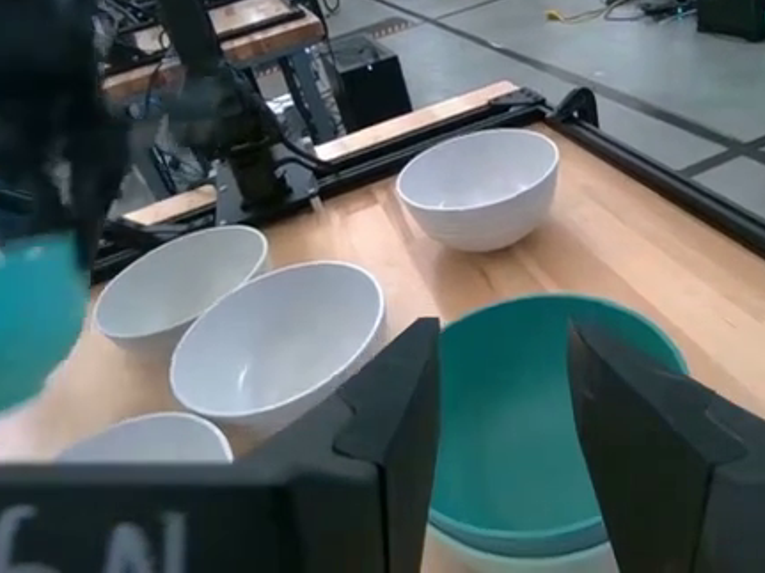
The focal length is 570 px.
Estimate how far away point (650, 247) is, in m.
0.500
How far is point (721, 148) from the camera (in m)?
2.471
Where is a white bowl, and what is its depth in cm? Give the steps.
Location: (478, 185)
Edge pixels: (398, 190), (554, 190)
Span in pixels = 554 - 398 = 156 px
Actual span ≈ 15.1 cm
Depth = focal length * actual span / span in pixels = 570 * 15.1 / 156 = 55.2 cm
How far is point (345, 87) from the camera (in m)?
2.766
